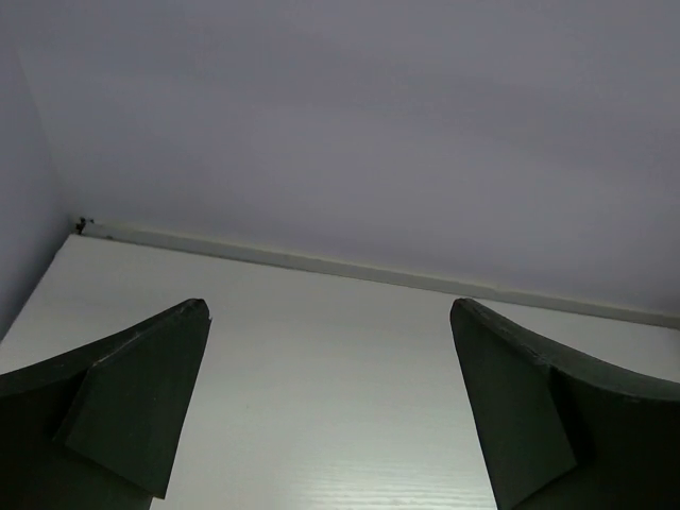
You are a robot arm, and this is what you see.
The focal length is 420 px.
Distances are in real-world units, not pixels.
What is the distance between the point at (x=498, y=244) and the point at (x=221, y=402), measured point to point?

I'd say 0.405 metres.

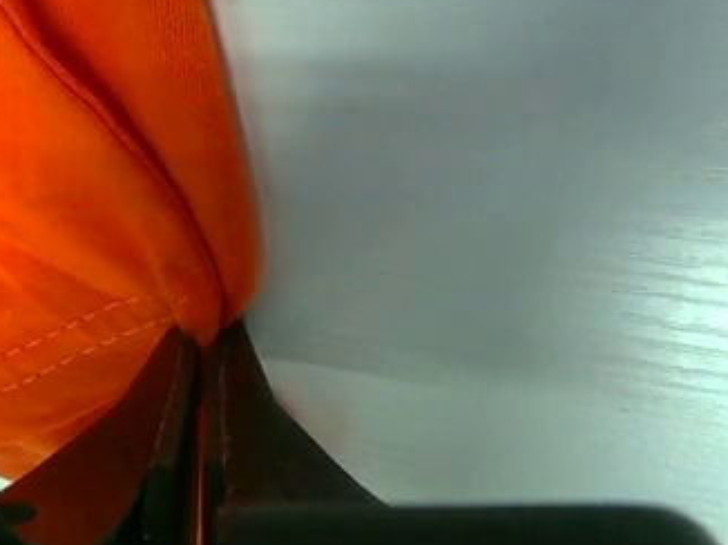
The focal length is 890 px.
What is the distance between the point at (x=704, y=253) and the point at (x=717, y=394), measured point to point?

I'd say 0.025 metres.

